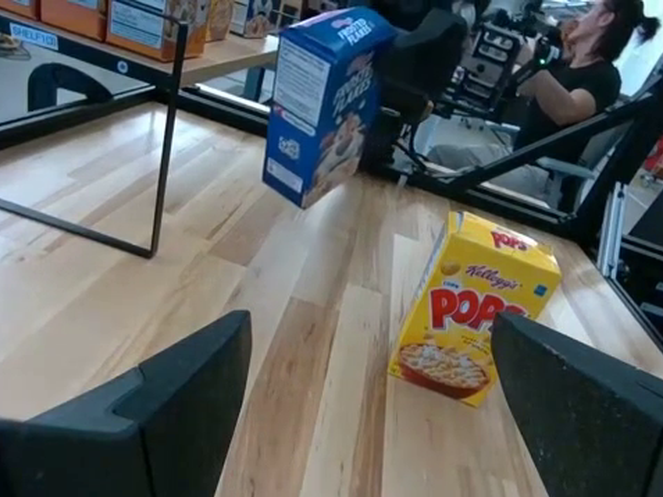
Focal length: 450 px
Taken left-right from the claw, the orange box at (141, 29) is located 0.142 meters left.
